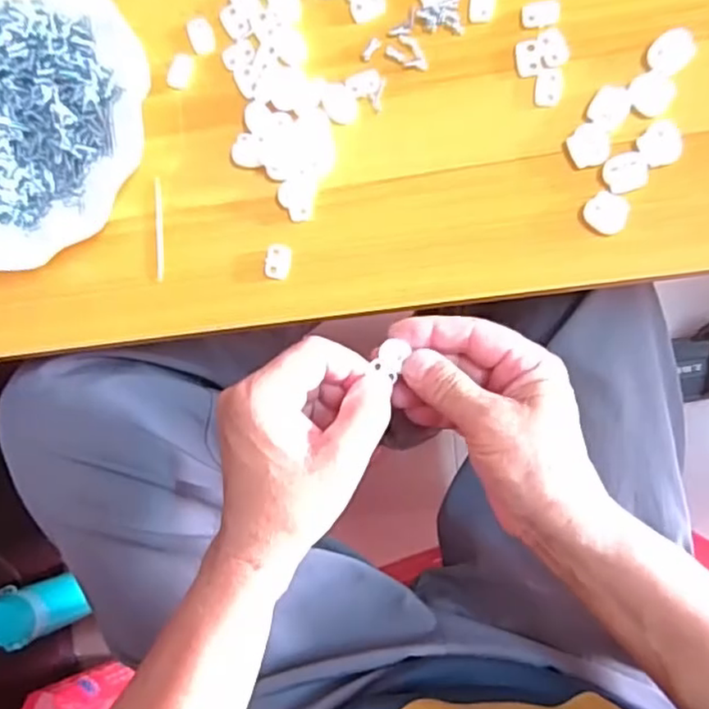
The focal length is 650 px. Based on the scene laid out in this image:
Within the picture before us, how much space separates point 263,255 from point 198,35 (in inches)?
5.41

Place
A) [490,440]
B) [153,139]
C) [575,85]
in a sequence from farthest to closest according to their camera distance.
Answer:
[153,139] > [575,85] > [490,440]

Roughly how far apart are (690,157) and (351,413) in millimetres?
231

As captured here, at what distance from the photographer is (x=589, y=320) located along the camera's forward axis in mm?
435

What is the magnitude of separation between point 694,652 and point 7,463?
17.90 inches

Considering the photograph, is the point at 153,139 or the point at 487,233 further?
the point at 153,139

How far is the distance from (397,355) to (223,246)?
0.14 m

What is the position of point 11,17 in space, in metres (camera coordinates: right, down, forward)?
(-0.202, -0.192, 0.437)

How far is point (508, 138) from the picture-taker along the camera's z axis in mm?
394

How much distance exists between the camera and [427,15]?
0.41 metres

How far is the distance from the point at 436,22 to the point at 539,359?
0.20 meters

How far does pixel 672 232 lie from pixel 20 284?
39.0cm

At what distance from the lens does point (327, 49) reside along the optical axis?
41.8 cm

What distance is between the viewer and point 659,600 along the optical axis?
293mm

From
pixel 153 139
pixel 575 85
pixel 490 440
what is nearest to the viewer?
pixel 490 440

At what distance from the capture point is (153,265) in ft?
1.40

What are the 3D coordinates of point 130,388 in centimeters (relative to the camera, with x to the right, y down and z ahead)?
(-16.2, 3.0, 48.6)

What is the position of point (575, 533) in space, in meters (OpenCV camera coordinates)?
(0.109, 0.089, 0.303)

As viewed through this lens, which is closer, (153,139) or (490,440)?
(490,440)

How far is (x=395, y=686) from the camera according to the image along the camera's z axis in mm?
400

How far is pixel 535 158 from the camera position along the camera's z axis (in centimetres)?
38.9

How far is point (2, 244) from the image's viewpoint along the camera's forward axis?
427 mm
